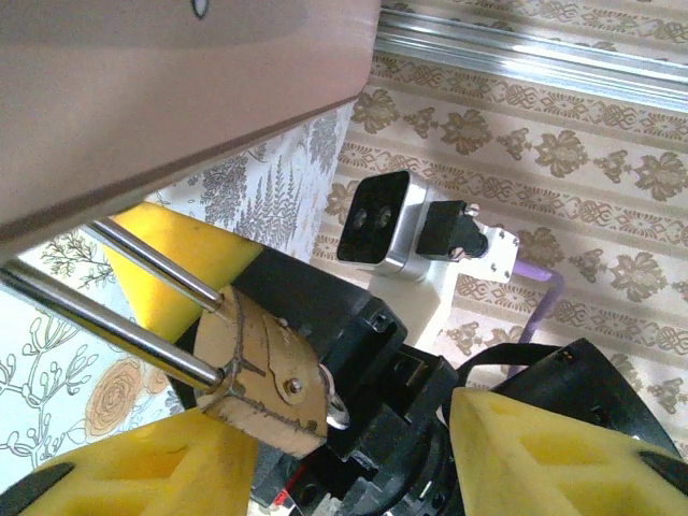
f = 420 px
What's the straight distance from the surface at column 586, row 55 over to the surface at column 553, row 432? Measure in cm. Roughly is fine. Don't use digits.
sixty-five centimetres
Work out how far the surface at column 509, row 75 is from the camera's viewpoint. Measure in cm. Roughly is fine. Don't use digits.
sixty centimetres
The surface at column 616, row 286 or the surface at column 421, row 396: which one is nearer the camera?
the surface at column 421, row 396
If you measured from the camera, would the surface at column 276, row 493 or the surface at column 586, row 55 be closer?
the surface at column 276, row 493
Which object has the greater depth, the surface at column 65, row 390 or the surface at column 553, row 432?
the surface at column 65, row 390
